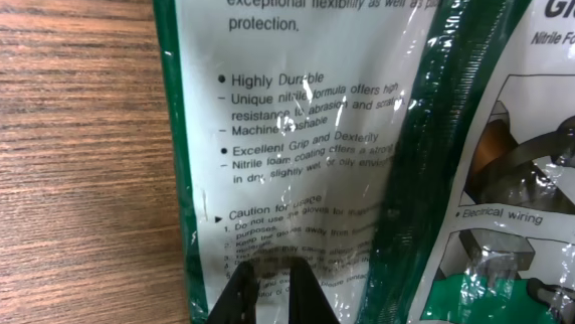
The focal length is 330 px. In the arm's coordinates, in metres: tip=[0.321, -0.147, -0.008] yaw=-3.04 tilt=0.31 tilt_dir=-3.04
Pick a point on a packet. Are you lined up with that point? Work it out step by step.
Packet: at (490, 207)
Where the gripper would land: (270, 278)
Offset right in the image ≈ 0.066 m
Offset up in the image ≈ 0.017 m
Image right, in the arm's axes = (cos(yaw), sin(yaw)) = (cos(-3.04), sin(-3.04)) = (-0.995, -0.101)
Image up, in the arm's axes = (-sin(yaw), cos(yaw)) = (0.101, -0.995)
Move = offset right × image right + offset up × image up = 0.066 × (-0.995, -0.101) + 0.017 × (0.101, -0.995) = (-0.064, -0.024) m
Goal = tip + move = (0.321, -0.147) + (-0.064, -0.024) = (0.257, -0.171) m
Length of the move = √((-0.064)² + (-0.024)²) = 0.068 m
Lined up (within 0.02 m)? 0.068 ≥ 0.02, so no
